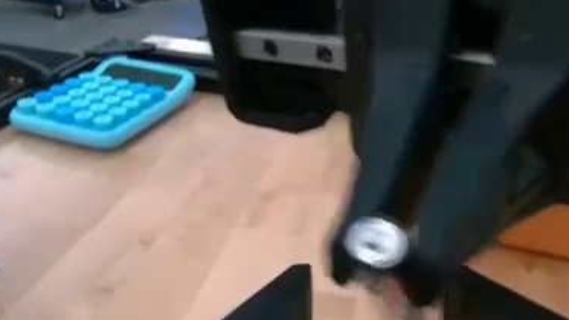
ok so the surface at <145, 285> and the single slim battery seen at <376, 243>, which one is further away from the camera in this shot the surface at <145, 285>
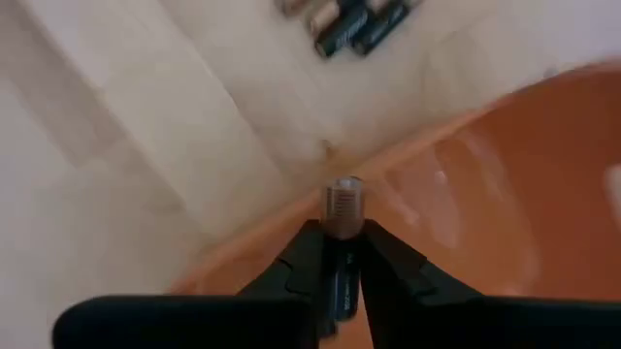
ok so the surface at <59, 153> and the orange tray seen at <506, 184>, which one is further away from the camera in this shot the orange tray seen at <506, 184>
